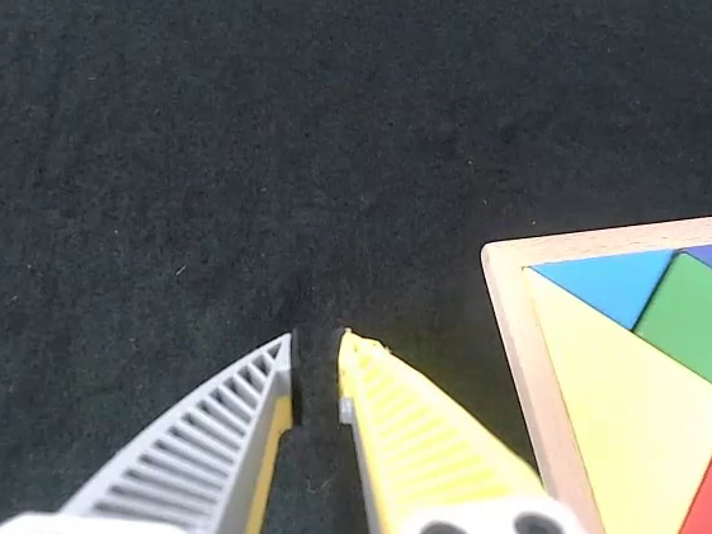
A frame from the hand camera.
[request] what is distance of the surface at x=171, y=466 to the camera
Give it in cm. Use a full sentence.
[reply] The camera sees the surface at x=171, y=466 at a depth of 8.7cm.
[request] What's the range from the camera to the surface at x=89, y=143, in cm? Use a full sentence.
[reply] From the lens, the surface at x=89, y=143 is about 20.6cm away.
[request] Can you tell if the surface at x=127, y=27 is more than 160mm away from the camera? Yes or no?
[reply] yes
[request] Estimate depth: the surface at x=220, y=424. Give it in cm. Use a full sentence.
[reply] The range from the camera to the surface at x=220, y=424 is 9.8cm.
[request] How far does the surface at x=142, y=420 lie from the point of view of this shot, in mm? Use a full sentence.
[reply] The camera sees the surface at x=142, y=420 at a depth of 168mm.
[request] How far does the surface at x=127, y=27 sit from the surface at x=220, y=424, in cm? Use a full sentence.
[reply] The 3D distance between the surface at x=220, y=424 and the surface at x=127, y=27 comes to 19.4cm.
